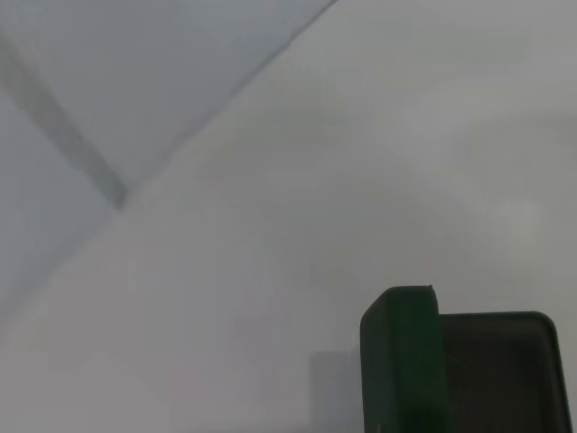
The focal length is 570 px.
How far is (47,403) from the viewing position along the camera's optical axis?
38.9 cm

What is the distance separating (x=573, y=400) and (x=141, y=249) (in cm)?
29.2

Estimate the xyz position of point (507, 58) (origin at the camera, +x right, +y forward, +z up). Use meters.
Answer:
(0.153, 0.407, 0.110)

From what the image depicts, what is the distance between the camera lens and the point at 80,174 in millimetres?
389

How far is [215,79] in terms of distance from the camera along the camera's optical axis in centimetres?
42.2

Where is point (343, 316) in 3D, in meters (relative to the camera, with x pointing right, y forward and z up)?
(0.034, 0.358, -0.062)

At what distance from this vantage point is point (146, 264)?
1.366 feet

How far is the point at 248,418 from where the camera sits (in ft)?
1.14

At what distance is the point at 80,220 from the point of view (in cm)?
41.7

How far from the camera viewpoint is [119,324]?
0.40m

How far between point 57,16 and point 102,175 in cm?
11.8

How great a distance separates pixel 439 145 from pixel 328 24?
0.15 m

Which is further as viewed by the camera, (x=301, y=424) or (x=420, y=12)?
(x=420, y=12)

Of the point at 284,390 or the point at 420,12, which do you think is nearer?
the point at 284,390

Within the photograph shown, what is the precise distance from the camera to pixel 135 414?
368mm

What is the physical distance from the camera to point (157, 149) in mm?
423

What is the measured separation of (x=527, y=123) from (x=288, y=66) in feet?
0.60

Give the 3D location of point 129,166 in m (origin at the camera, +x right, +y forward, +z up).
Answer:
(-0.114, 0.413, 0.036)

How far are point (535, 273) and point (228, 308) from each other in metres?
0.19

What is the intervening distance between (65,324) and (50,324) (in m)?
0.01
